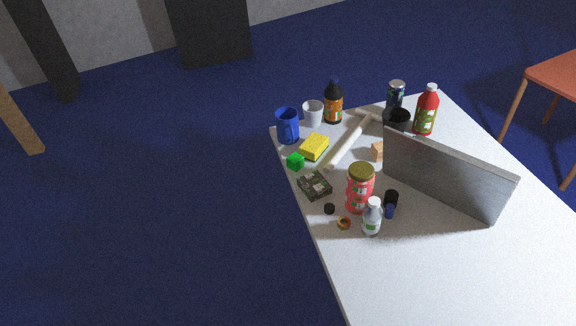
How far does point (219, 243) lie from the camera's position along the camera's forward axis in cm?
170.6

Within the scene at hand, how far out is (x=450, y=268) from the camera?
88.4 cm

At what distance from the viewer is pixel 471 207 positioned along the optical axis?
955mm

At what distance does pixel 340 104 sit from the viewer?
125.6cm

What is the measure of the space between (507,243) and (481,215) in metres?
0.087

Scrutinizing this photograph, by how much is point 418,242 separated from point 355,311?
0.249m

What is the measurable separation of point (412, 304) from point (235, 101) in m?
1.957

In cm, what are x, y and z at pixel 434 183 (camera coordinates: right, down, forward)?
(38.9, 5.3, 98.6)

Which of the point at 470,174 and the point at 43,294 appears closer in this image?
the point at 470,174

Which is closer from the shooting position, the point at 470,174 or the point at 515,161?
the point at 470,174

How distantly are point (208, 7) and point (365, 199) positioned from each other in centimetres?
216.7

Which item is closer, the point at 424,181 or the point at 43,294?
the point at 424,181

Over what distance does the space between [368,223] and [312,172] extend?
0.253 m

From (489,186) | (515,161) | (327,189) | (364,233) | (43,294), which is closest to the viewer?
(489,186)

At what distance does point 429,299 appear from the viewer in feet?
2.733

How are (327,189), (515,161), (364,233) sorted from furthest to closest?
(515,161)
(327,189)
(364,233)

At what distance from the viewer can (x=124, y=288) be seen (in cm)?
157.0

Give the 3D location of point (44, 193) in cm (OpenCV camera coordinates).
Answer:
(-131.4, 16.7, 200.4)

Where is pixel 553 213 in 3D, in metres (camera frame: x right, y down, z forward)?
(0.700, 0.133, 0.979)

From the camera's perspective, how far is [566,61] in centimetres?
178.6

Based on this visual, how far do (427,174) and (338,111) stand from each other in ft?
1.334

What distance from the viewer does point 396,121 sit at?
1255 millimetres

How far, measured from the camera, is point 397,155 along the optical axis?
1.006m
